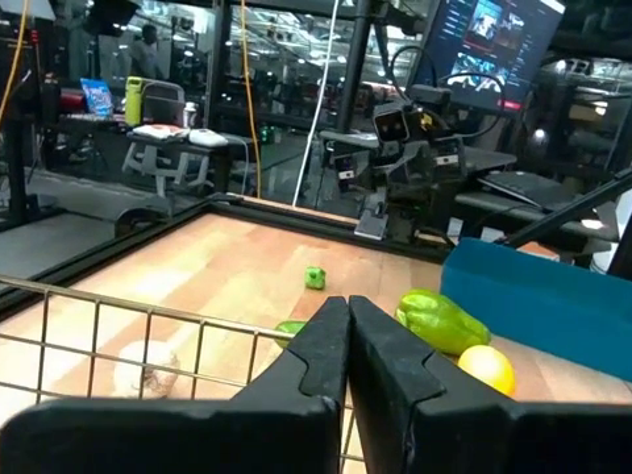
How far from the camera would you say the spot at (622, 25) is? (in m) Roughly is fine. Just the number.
2.8

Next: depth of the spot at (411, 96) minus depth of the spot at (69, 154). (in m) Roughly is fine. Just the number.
-2.7

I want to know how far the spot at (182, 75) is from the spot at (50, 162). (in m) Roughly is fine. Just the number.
1.3

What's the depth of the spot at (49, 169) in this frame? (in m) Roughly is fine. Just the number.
3.4

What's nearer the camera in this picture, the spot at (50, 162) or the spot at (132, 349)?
spot at (132, 349)

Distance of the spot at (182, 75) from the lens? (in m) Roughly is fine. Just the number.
3.3

